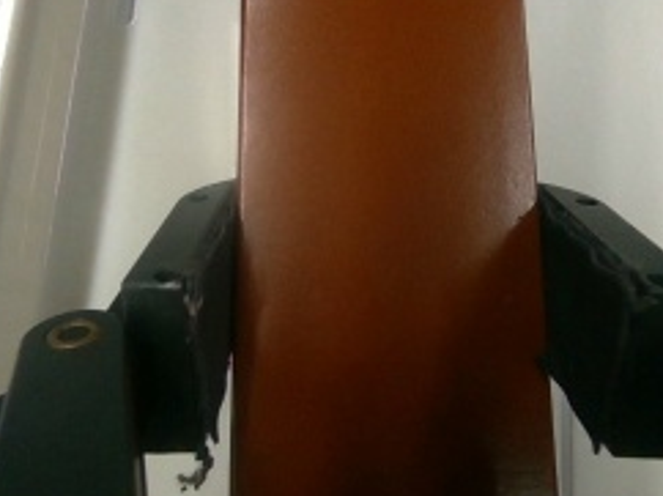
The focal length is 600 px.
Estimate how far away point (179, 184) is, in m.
0.146
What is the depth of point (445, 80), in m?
0.087
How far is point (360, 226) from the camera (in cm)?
8.3
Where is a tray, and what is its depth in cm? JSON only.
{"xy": [636, 80], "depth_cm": 17.0}
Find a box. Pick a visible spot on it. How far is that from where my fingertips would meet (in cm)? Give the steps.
Where the fingertips would meet: at (371, 248), depth ≈ 11.2 cm
Box: at (384, 204), depth ≈ 8.4 cm
Forward = object depth - fingertip depth = 8.4 - 11.2 = -2.8 cm
Right of the fingertips ≈ 0.0 cm
Down from the fingertips ≈ -0.8 cm
Straight-line distance = √(forward² + right² + down²) = √((-2.8)² + 0.0² + (-0.8)²) = 2.9 cm
